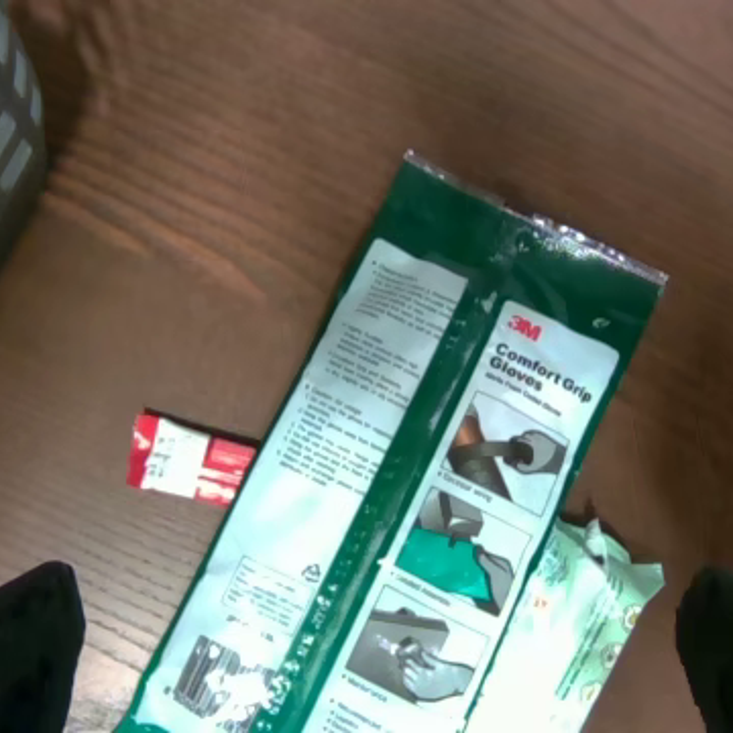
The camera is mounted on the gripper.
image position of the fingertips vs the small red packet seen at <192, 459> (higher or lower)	Lower
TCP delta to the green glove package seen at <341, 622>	Left 0.014 meters, down 0.151 meters and forward 0.136 meters
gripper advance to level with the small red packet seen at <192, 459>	0.183 meters
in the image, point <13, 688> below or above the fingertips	Below
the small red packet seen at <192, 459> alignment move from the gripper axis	Left 0.084 meters and down 0.099 meters
